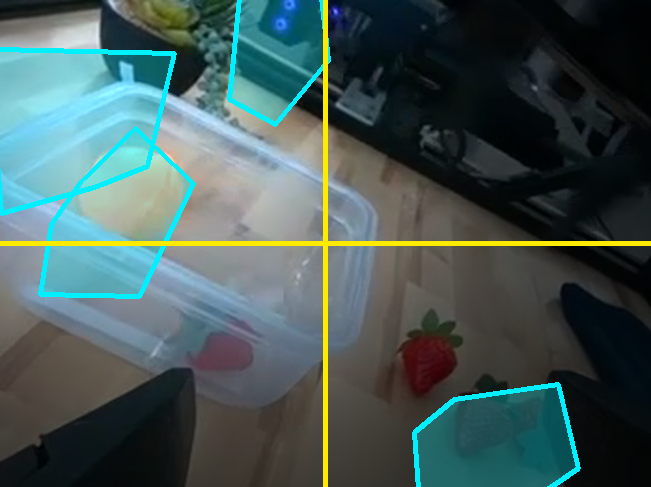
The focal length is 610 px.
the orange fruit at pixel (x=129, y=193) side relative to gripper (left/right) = left
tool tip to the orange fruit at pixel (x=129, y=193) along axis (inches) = 8.5
